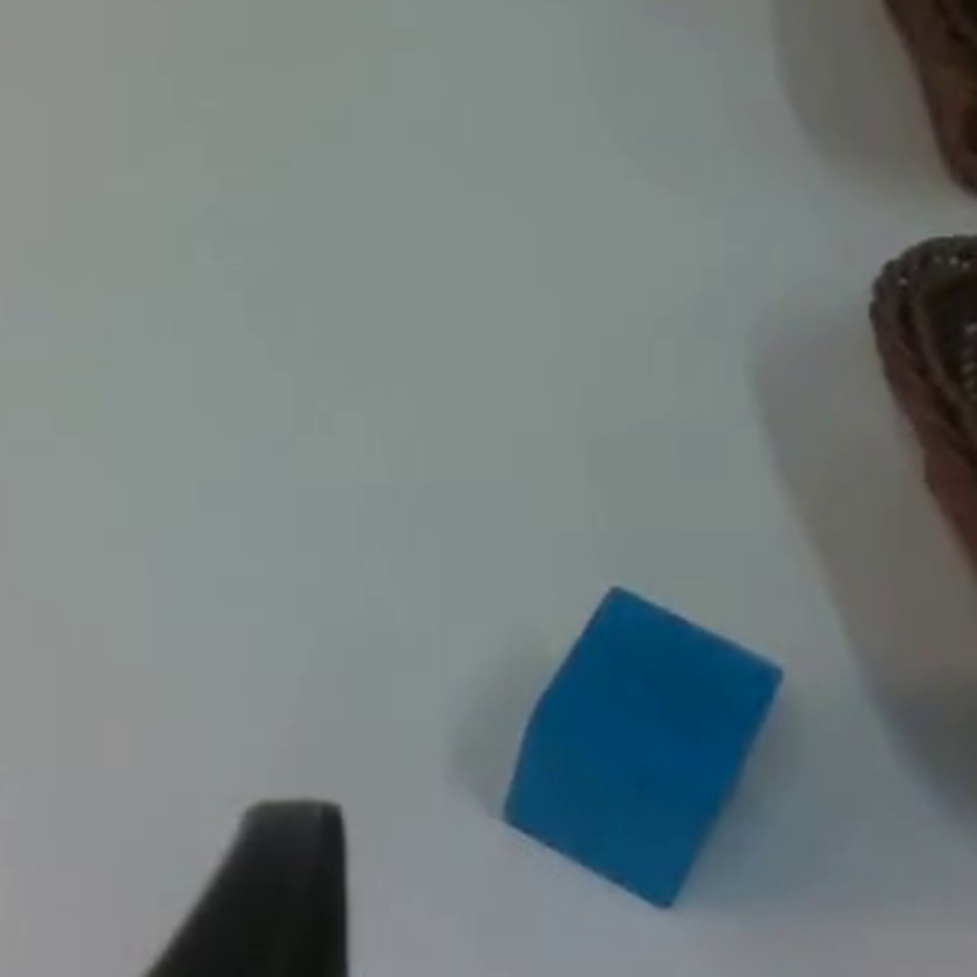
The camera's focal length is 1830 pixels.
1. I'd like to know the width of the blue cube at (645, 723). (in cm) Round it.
5 cm
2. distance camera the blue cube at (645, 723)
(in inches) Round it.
18 in
